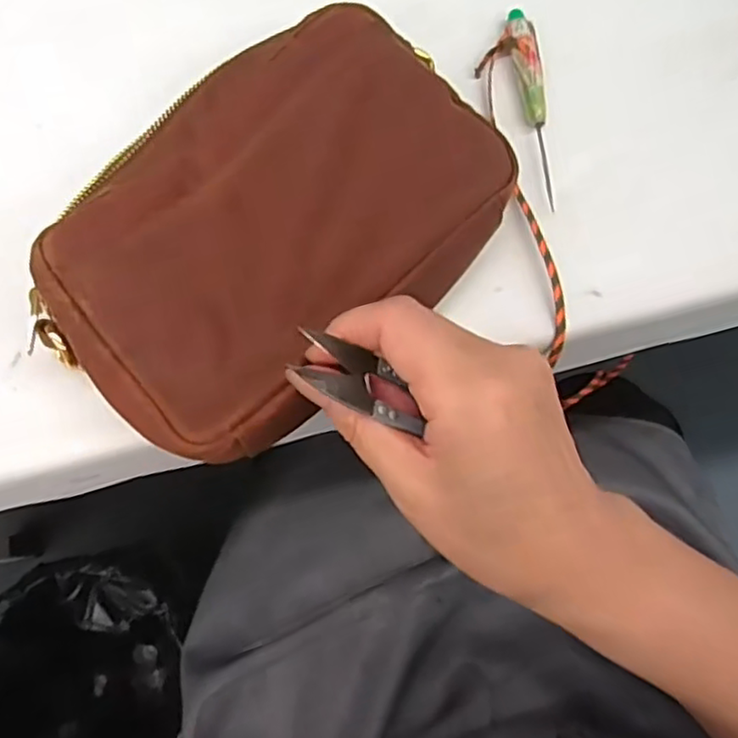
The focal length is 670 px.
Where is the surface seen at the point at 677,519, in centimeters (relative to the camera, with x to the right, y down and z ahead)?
(21.3, 10.2, 49.4)

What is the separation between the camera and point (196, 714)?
0.41 m

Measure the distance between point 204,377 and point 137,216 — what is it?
0.07m

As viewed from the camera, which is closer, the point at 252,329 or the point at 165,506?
the point at 252,329

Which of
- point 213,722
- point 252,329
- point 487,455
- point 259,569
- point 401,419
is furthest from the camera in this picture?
point 259,569

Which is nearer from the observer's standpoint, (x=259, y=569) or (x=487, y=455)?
(x=487, y=455)

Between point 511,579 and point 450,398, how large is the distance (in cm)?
6.9

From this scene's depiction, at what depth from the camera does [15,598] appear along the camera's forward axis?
753mm

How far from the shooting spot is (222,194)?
27.0 cm

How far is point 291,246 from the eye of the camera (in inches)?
10.64

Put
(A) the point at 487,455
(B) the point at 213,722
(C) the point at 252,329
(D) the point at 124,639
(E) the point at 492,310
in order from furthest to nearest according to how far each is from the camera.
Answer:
(D) the point at 124,639 → (B) the point at 213,722 → (E) the point at 492,310 → (C) the point at 252,329 → (A) the point at 487,455

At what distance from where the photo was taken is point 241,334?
0.878 ft

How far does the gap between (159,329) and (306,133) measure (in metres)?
0.10

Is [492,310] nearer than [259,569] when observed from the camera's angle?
Yes

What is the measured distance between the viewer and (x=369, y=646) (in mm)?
429

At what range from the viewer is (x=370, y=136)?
26.8 cm

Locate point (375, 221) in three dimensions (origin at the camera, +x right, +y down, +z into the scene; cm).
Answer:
(0.2, -6.1, 26.9)

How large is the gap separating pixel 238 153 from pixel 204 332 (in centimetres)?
7.7

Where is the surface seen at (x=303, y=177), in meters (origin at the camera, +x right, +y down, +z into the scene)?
(-0.028, -0.080, 0.270)

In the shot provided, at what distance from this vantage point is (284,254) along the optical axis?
0.27 meters

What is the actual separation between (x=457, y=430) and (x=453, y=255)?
0.09 m

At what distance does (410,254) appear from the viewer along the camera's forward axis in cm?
26.9

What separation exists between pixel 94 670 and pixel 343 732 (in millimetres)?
666
